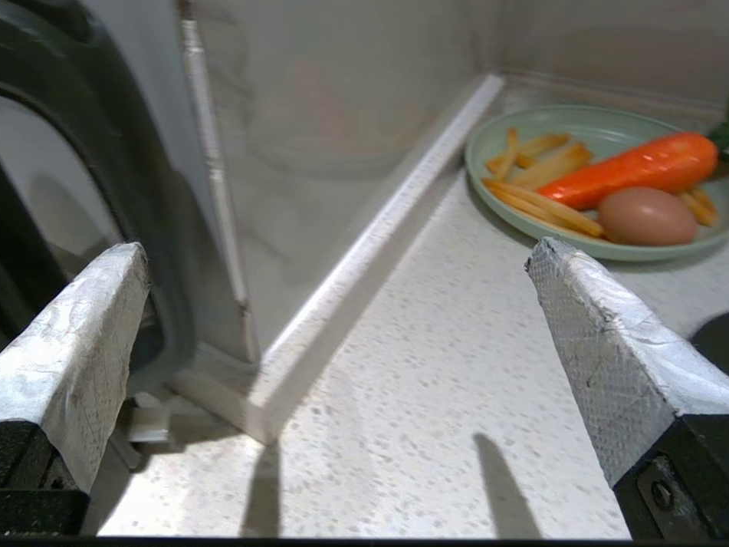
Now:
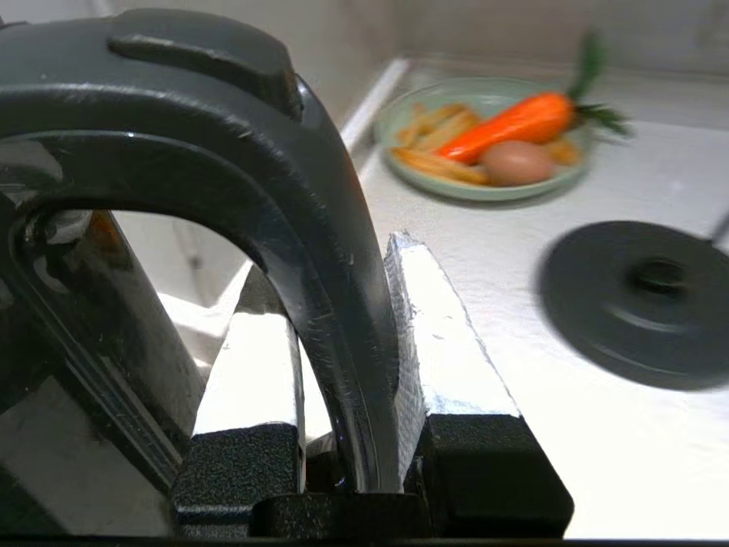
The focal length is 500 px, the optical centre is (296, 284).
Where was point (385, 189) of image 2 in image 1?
[470, 228]
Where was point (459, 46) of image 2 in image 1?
[571, 67]
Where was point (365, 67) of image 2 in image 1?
[463, 77]
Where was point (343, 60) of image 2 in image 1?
[445, 64]
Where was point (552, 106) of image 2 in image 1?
[695, 150]
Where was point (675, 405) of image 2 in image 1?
out of view
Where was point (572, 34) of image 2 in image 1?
[723, 65]
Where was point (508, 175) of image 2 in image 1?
[634, 230]
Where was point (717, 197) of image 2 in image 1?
out of view
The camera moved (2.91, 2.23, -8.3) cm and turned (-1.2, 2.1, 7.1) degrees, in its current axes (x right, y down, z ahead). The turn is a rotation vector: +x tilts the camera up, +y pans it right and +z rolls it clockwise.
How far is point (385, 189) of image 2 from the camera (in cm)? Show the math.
Same point in image 1: (470, 228)
Lens distortion: small
Without the rotation = (470, 228) rotated by (1.2, -2.1, -7.1) degrees = (441, 198)
Shift in x = 441 - 385 = 56 px
Pixels from centre = 441 - 296 = 145 px
Depth = (focal length · move right - pixels from centre · move ahead) / shift = (500 · 2.91 - 145 · (-8.3)) / 56 = (1455 - (-1203.5)) / 56 = 2658.5 / 56 = 47.5 cm
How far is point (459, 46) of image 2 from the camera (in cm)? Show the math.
Same point in image 1: (571, 67)
Lens distortion: small
Without the rotation = (571, 67) rotated by (1.2, -2.1, -7.1) degrees = (521, 27)
Shift in x = 521 - 459 = 62 px
Pixels from centre = 521 - 296 = 225 px
Depth = (focal length · move right - pixels from centre · move ahead) / shift = (500 · 2.91 - 225 · (-8.3)) / 62 = (1455 - (-1867.5)) / 62 = 3322.5 / 62 = 53.6 cm
